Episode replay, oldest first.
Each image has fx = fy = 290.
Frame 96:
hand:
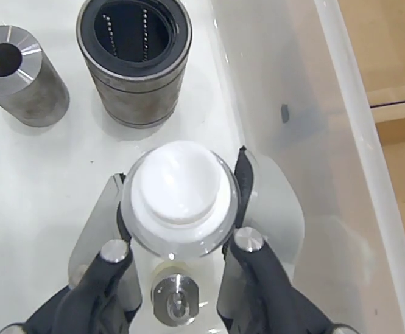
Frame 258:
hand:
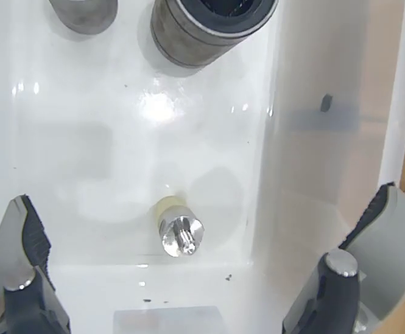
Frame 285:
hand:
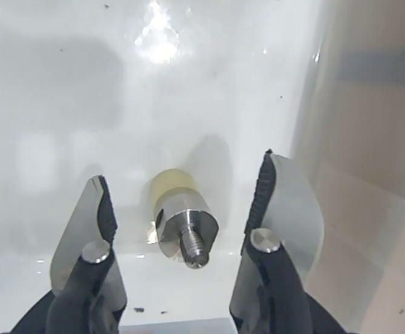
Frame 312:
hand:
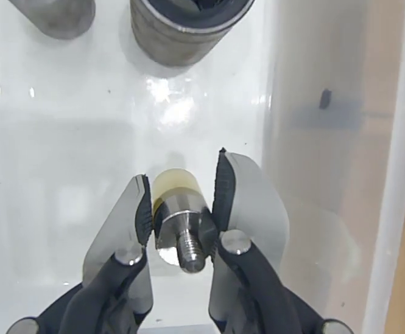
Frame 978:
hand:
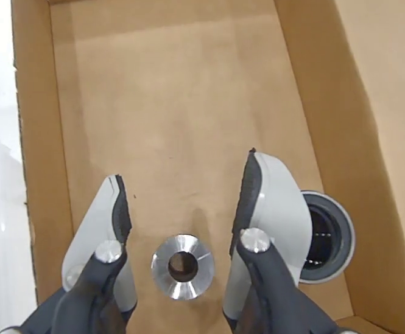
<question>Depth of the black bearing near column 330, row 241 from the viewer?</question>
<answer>6.5 inches</answer>
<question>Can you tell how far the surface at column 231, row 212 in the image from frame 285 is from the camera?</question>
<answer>6.8 inches</answer>
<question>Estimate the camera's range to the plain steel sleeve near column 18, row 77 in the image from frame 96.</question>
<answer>5.5 inches</answer>
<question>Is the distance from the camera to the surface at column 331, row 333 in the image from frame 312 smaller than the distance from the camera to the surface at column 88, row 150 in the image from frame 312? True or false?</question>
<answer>True</answer>
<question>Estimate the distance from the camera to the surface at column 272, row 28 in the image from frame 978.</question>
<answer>10.4 inches</answer>
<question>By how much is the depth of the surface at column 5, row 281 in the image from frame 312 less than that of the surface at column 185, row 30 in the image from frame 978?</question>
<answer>2.9 inches</answer>
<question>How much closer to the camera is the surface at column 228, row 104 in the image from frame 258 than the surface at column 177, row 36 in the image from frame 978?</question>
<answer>1.9 inches</answer>
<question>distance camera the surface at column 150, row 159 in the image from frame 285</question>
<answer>5.9 inches</answer>
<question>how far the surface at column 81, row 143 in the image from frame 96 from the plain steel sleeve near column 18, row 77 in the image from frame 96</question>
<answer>2.3 inches</answer>
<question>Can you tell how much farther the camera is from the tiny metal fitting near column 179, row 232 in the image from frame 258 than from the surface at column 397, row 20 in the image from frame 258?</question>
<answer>1.6 inches</answer>
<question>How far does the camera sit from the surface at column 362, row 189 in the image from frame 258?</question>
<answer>5.4 inches</answer>
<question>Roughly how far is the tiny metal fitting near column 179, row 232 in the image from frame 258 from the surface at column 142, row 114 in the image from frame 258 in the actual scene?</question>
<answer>3.2 inches</answer>
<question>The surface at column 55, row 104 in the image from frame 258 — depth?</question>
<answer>7.0 inches</answer>
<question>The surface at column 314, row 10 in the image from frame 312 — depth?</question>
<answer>6.0 inches</answer>
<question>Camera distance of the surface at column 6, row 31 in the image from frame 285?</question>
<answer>4.6 inches</answer>
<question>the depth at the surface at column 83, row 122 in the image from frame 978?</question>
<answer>9.2 inches</answer>
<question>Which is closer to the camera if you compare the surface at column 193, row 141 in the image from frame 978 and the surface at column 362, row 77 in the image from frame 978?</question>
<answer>The surface at column 362, row 77 in the image from frame 978</answer>
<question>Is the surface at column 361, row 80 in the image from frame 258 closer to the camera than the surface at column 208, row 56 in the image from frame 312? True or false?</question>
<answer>True</answer>
